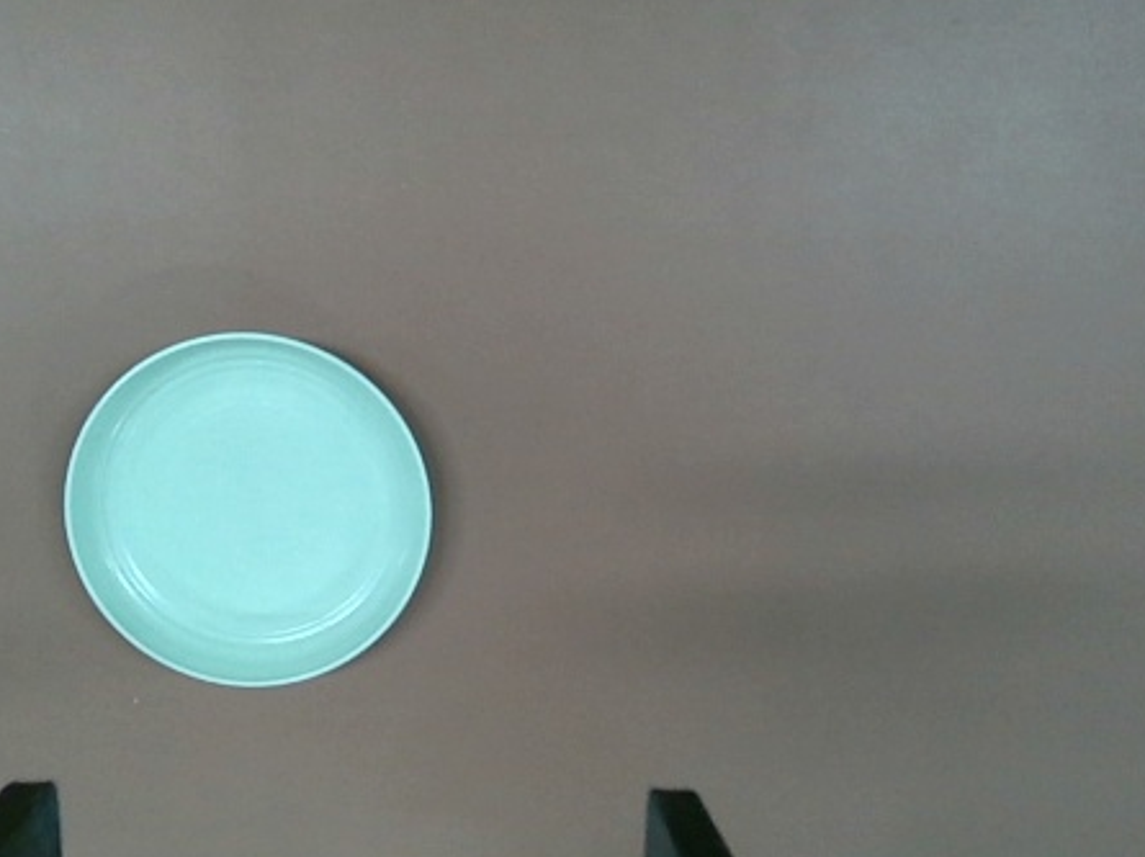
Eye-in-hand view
Give the depth of the blue plate relative to the camera. [cm] Number only. 55.8
Does the blue plate fit in 40 centimetres of space side to side? Reply YES or NO. YES.
